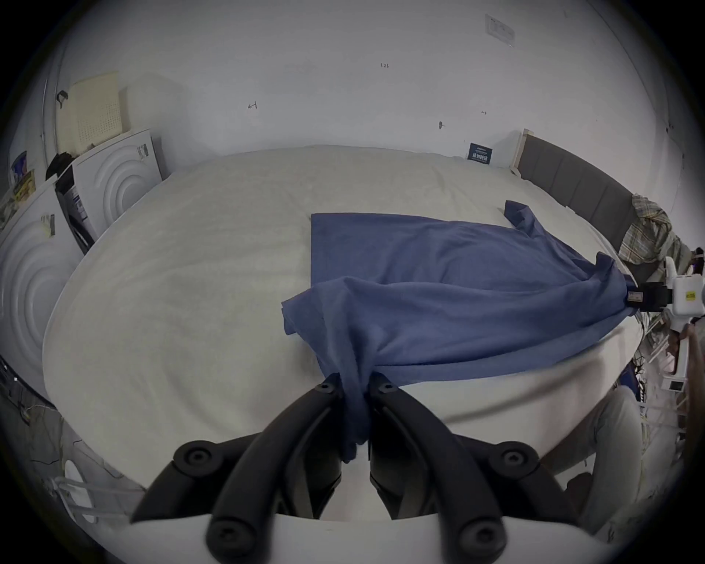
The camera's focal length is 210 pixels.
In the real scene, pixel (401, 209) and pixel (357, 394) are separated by 365 millimetres, point to point.
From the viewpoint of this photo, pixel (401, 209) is 383 millimetres away.
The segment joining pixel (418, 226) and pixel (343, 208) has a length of 138 millimetres.
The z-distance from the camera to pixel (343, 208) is 367 millimetres.
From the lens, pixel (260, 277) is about 245 millimetres away.
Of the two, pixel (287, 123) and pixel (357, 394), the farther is pixel (287, 123).
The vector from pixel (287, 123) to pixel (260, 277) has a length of 989 millimetres.
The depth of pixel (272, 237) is 301 millimetres.
